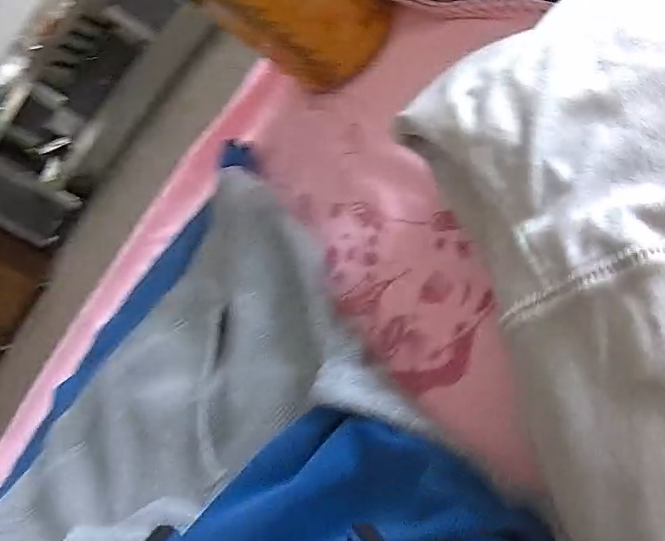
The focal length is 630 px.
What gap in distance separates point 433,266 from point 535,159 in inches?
4.10

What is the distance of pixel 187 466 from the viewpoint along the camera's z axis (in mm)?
316

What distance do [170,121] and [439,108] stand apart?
6.523 feet

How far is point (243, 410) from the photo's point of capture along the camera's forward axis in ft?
0.998

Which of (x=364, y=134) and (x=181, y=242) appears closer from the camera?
(x=364, y=134)

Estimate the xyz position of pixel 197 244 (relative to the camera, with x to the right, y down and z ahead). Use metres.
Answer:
(-0.099, -0.021, 0.462)

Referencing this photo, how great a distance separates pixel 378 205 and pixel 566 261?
18.3cm

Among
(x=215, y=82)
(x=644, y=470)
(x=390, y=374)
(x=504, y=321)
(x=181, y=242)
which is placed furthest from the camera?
(x=215, y=82)

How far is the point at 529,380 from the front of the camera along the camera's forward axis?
6.38 inches

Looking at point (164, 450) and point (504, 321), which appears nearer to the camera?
point (504, 321)

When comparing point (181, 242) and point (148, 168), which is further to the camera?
point (148, 168)

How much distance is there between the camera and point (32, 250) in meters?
2.300

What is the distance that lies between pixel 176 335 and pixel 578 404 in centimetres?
29.4

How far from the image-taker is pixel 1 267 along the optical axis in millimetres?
2148

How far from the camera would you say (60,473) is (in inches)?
16.69

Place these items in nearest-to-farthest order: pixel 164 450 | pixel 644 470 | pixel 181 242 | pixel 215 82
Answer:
pixel 644 470
pixel 164 450
pixel 181 242
pixel 215 82

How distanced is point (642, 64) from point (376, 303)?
168 millimetres

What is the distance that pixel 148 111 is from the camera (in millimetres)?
2304

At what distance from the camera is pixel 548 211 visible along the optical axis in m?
0.172

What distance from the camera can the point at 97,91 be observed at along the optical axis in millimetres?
2183

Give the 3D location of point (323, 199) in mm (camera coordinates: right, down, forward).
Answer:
(-5, -43, 376)

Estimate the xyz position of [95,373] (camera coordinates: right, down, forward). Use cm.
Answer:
(-17.8, 7.4, 44.8)

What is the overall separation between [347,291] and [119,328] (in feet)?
0.843
